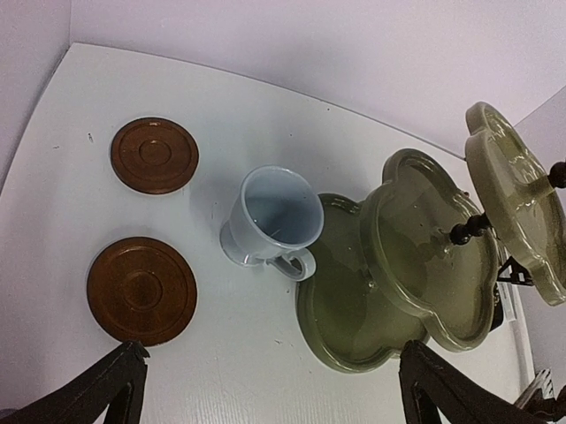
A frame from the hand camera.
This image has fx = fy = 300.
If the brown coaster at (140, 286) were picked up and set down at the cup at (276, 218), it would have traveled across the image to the right.
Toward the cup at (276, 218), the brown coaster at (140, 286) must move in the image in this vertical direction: up.
